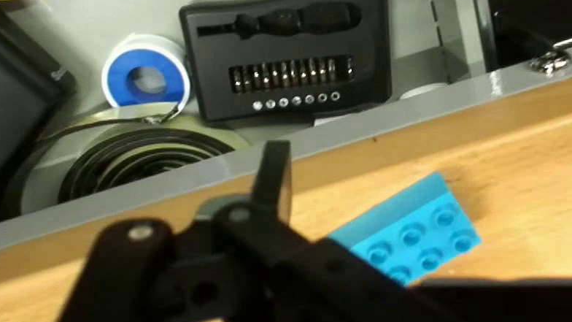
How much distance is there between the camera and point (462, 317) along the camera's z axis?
0.278 ft

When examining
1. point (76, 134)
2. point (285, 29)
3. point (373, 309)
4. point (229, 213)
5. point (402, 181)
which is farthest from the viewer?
point (76, 134)

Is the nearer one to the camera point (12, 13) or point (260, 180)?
point (260, 180)

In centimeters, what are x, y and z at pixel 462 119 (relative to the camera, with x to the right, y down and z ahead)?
(9.6, -2.2, 28.0)

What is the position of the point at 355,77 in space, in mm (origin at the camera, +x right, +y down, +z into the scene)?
(47, -56, 357)

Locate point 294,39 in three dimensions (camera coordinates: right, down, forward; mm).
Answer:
(6, -80, 352)

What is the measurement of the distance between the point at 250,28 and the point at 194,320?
0.267m

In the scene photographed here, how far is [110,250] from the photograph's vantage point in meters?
0.106

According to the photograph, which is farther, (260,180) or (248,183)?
(248,183)

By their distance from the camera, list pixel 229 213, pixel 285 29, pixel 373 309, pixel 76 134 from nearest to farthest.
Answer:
pixel 373 309, pixel 229 213, pixel 285 29, pixel 76 134

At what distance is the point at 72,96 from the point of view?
0.400 metres

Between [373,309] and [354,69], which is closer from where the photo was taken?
[373,309]

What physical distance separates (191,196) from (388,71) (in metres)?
0.155

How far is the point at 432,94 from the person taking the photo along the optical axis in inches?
12.56

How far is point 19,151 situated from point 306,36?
204mm

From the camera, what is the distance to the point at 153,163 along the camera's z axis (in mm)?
403

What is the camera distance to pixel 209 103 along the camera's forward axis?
1.245 feet

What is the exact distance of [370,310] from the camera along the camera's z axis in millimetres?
80

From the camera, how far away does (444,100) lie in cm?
30.5

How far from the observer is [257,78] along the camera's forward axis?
0.369m

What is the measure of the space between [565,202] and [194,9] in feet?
0.827

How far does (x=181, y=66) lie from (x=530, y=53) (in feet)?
0.754

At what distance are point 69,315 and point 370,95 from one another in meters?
0.294
